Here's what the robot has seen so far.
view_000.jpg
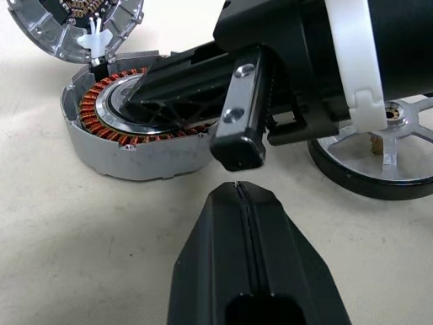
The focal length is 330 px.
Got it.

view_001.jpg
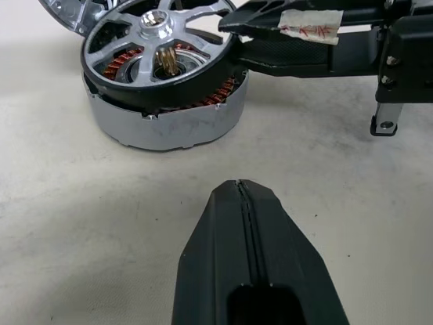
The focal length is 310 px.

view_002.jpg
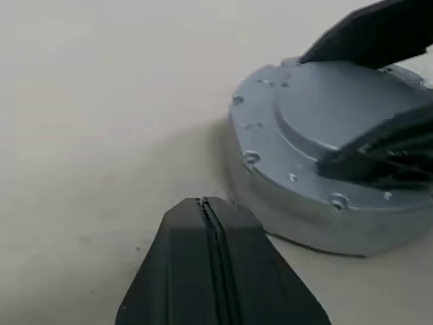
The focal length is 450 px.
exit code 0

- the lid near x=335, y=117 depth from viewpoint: 18.0 cm
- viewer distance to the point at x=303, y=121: 17.8 cm
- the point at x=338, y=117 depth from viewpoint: 17.9 cm
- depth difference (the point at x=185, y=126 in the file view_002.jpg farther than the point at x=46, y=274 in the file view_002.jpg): 7.3 cm
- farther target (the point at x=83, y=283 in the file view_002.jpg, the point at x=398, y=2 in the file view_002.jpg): the point at x=398, y=2 in the file view_002.jpg
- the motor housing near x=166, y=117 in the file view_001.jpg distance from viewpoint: 14.9 cm
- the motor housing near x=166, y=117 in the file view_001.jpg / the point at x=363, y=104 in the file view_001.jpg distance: 12.5 cm
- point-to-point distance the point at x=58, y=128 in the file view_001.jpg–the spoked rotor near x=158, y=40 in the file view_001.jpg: 7.7 cm
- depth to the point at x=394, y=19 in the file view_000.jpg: 9.0 cm
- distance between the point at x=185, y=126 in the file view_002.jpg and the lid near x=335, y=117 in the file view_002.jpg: 7.6 cm
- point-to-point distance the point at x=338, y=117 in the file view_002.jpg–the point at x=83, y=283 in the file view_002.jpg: 11.3 cm
